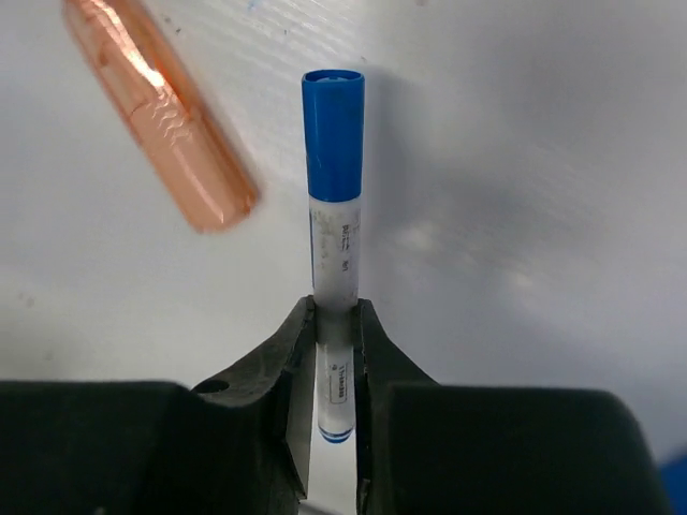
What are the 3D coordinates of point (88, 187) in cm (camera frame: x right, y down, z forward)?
(-11.0, -2.8, 17.4)

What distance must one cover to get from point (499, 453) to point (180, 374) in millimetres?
232

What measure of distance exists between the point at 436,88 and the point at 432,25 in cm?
1.9

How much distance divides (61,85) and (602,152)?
0.636 feet

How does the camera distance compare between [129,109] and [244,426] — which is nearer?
[244,426]

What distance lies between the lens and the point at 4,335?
9.13 inches

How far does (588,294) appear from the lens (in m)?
0.172

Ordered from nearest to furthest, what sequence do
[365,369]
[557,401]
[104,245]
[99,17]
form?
[557,401]
[365,369]
[99,17]
[104,245]

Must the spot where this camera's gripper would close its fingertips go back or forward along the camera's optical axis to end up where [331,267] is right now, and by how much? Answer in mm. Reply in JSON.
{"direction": "back", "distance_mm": 21}

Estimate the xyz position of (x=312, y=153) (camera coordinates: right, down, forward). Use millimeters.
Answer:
(-10, -26, 110)

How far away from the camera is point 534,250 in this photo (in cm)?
16.5

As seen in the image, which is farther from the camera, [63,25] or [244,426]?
[63,25]

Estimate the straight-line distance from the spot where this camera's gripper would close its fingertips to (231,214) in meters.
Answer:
0.054

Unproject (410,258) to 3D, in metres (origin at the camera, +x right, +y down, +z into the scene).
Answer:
(0.024, 0.001, 0.173)

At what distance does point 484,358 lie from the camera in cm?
19.8

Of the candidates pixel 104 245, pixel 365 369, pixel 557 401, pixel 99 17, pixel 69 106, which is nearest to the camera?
pixel 557 401

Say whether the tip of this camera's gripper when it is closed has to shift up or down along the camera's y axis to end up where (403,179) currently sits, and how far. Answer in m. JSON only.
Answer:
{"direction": "up", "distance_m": 0.047}

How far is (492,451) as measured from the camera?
0.031m

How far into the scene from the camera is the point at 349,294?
0.136 meters

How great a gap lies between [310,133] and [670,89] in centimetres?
11.4

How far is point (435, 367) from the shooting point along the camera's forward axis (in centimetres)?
20.4

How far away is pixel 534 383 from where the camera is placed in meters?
0.203

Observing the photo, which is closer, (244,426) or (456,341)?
(244,426)

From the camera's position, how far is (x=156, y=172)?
16.6 centimetres

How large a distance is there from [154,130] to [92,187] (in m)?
0.051

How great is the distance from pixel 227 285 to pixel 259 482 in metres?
0.137

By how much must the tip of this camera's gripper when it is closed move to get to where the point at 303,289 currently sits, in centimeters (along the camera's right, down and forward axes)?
(-1.6, -0.4, 4.0)
